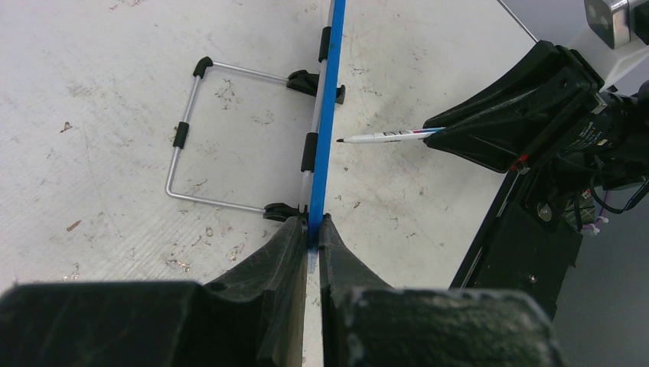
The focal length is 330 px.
Estimate how far from the lens point 384,250 is. Use millimeters. Roughly is fine.
Answer: Approximately 386 mm.
Give me the range from the camera to point 72,199. Use millimeters. Roughly is fine.
Answer: Approximately 288 mm.
What is the distance between the camera and point 588,192? Use millimeters. Roughly is fine.
Answer: Approximately 552 mm.
Which object has the greater depth, point 309,334 or point 586,319?
Answer: Point 586,319.
Point 560,238 or point 597,45, which one's closer?
Answer: Point 597,45.
how far away is point 72,199 from point 309,334
Use millimeters. Roughly is fine.
Answer: Approximately 321 mm.
From point 384,250, how far is point 560,238? Use millimeters. Roughly is fine.
Answer: Approximately 308 mm.
